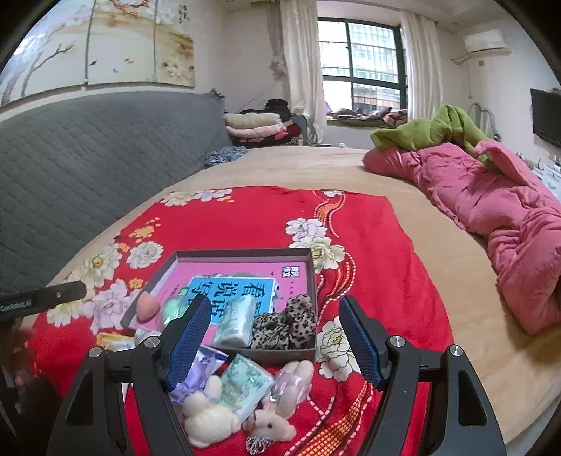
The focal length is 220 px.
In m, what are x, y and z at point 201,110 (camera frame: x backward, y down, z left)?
(-1.329, -0.967, 0.563)

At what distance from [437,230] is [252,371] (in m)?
0.601

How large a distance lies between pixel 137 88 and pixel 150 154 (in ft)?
1.897

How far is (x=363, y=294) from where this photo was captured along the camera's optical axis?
338 mm

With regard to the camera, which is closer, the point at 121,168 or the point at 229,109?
the point at 121,168

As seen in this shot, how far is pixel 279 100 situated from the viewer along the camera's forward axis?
236.3 cm

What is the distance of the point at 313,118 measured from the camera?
91.28 inches

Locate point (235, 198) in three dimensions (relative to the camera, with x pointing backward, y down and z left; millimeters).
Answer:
(-708, -140, 138)

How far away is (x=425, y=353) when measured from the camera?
0.065 metres

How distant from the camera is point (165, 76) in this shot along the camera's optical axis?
1091 millimetres

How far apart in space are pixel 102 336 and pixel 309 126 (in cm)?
276.4

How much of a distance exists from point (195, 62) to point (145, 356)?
7.446 ft

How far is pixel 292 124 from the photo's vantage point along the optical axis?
7.448ft

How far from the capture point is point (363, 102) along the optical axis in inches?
111.06

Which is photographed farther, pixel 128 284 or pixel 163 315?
pixel 128 284

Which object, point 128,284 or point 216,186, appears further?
point 216,186

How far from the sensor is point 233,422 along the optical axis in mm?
155

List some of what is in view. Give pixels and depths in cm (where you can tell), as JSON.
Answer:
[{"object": "cream plush bunny", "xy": [207, 417], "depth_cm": 15.1}, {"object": "chain", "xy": [257, 445]}, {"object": "green blanket", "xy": [435, 130], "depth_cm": 70.6}, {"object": "rumpled pink quilt", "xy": [491, 200]}, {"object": "pink plush", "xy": [296, 382], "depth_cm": 18.8}]
